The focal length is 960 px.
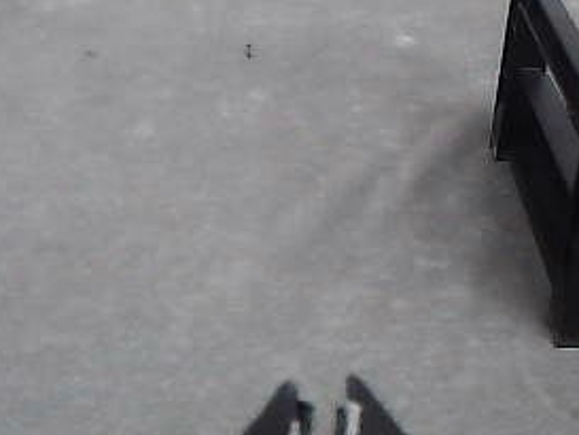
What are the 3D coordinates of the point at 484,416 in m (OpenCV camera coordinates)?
(0.055, 0.056, 0.274)

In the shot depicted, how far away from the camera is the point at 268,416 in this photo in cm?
11.5

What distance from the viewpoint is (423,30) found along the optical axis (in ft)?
1.604

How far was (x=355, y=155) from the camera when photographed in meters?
0.389

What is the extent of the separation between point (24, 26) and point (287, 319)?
26.5 cm

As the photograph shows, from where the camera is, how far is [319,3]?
519 mm

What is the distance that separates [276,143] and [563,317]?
0.151 m

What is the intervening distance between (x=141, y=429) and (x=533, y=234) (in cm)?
15.6

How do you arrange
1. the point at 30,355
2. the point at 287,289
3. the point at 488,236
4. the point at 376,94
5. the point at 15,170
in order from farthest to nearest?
the point at 376,94, the point at 15,170, the point at 488,236, the point at 287,289, the point at 30,355

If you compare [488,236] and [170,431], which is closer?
[170,431]

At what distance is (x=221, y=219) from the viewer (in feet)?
1.159

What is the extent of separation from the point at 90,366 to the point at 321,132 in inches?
6.13

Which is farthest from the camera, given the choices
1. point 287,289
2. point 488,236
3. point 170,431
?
point 488,236

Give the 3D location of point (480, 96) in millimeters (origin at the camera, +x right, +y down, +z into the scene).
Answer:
(86, -54, 429)

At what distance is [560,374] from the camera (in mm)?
287

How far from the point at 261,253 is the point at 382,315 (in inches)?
2.04

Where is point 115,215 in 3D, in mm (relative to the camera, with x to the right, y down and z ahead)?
(-64, -1, 357)

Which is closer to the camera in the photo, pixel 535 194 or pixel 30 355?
pixel 30 355

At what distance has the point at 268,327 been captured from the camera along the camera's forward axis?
30.5 cm

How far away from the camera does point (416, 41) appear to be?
477 mm

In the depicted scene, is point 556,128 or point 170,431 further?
point 556,128

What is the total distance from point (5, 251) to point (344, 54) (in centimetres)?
20.0

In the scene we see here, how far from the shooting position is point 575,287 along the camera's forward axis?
0.941 ft
